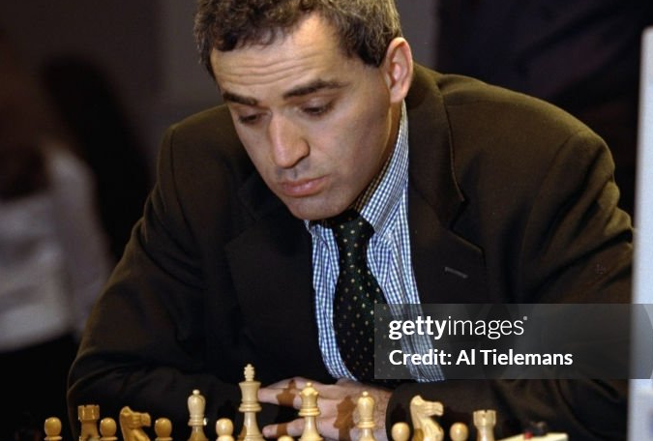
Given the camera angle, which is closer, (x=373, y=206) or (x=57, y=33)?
(x=373, y=206)

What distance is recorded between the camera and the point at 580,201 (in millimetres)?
2583

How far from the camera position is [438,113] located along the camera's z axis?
2.73 m

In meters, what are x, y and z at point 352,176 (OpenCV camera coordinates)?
(0.05, -0.08, 2.53)

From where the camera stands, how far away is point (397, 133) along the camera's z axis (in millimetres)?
2703

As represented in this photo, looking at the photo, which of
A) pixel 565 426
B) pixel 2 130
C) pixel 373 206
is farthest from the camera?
pixel 2 130

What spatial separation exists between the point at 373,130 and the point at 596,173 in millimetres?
425

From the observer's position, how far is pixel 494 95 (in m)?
2.79

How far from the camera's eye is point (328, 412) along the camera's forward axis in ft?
7.89

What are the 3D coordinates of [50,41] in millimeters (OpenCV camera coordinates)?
(-984, -641, 4977)

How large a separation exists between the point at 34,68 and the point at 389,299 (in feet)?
8.61

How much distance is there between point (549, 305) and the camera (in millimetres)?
2538

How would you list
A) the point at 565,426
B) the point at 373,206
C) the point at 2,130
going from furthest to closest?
the point at 2,130 → the point at 373,206 → the point at 565,426

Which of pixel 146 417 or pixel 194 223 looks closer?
pixel 146 417

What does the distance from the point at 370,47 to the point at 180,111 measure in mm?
2403

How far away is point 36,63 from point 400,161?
2.55 metres

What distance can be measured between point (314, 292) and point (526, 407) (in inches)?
22.0

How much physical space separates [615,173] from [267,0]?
1803mm

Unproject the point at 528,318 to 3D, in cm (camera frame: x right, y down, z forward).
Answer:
(37, 18, 260)

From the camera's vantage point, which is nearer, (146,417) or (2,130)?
(146,417)

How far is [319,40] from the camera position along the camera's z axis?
8.14 ft

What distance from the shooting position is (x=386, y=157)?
2.68m

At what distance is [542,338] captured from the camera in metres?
2.46
